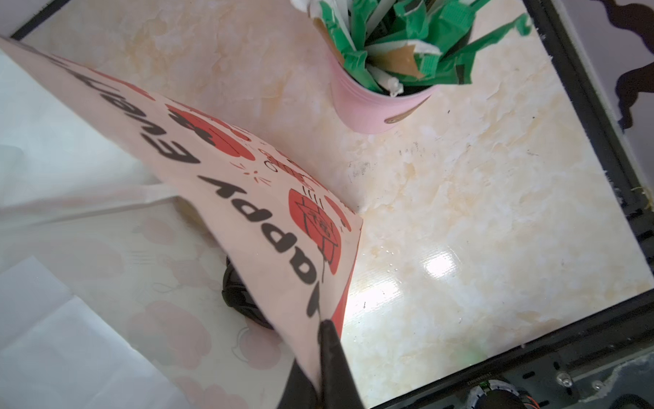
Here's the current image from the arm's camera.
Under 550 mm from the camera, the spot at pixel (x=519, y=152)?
Yes.
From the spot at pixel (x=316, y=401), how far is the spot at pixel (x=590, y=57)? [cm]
Looks like 50 cm.
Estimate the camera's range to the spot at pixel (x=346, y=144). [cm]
About 33 cm from the camera.
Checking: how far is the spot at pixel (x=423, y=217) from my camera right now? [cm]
Looks like 33 cm.
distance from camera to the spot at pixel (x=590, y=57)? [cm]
Looks like 33 cm.
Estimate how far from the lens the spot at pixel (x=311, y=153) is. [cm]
33 cm, roughly.
